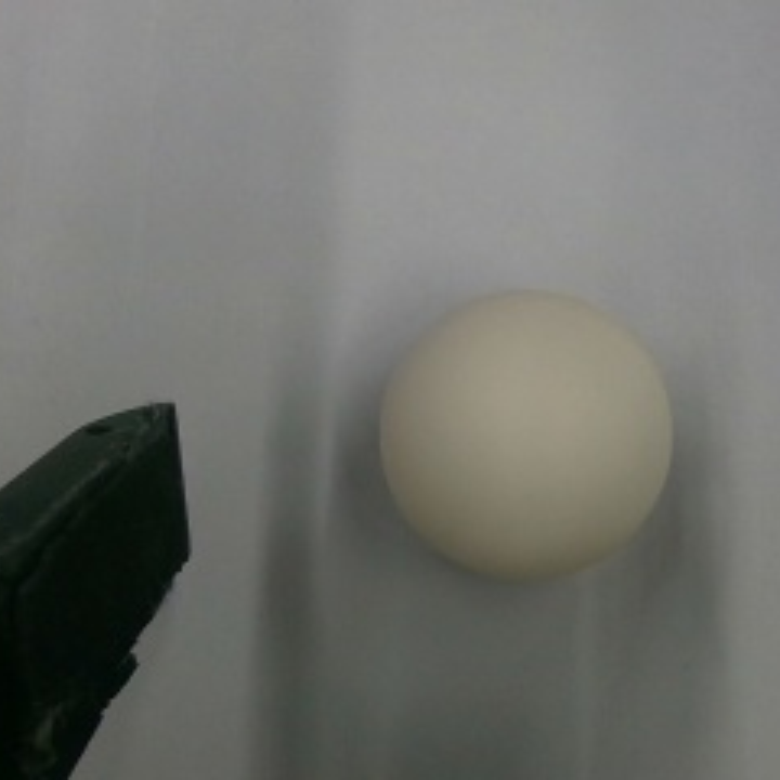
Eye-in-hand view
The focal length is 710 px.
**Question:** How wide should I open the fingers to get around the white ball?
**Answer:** Roughly 39 millimetres.

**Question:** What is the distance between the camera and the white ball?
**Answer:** Roughly 87 millimetres.

